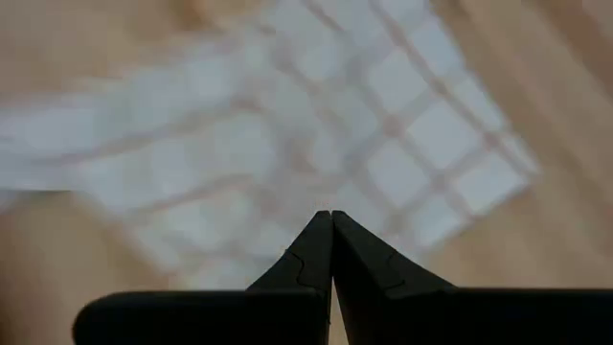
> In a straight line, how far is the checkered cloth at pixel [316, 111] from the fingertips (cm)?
18.9
